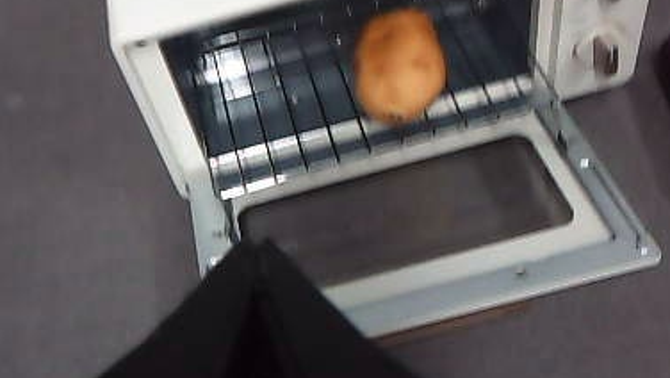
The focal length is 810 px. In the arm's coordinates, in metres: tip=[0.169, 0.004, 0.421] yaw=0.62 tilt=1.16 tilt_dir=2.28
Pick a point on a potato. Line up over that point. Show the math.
Potato: at (400, 65)
Going straight down, the gripper lands: below the picture
Gap right in the picture ≈ 0.045 m
Gap up in the picture ≈ 0.332 m
Picture right, in the arm's axes = (cos(yaw), sin(yaw)) = (cos(0.62), sin(0.62)) = (0.814, 0.581)
Picture up, in the arm's axes = (-sin(yaw), cos(yaw)) = (-0.581, 0.814)
Move = gap right · picture right + gap up · picture up = 0.045 · (0.814, 0.581) + 0.332 · (-0.581, 0.814) = (-0.156, 0.296) m
Goal = tip + move = (0.169, 0.004) + (-0.156, 0.296) = (0.013, 0.300) m
Length of the move = √((-0.156)² + 0.296²) = 0.335 m
Lined up before moving (within 0.02 m)? 0.335 ≥ 0.02, so no
